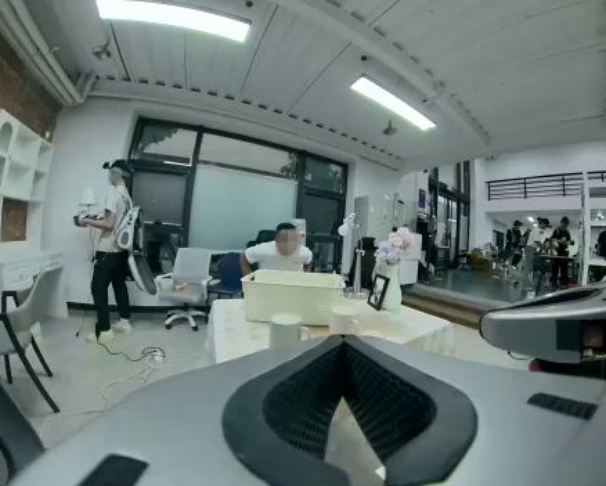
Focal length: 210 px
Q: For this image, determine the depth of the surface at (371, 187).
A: ~3.71m
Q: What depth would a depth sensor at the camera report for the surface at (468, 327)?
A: ~2.48m
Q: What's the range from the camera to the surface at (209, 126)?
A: ~2.80m
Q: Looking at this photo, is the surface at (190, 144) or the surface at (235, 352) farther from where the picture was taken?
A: the surface at (190, 144)
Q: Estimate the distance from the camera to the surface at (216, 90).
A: ~2.36m
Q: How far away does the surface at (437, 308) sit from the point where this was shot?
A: ~3.08m
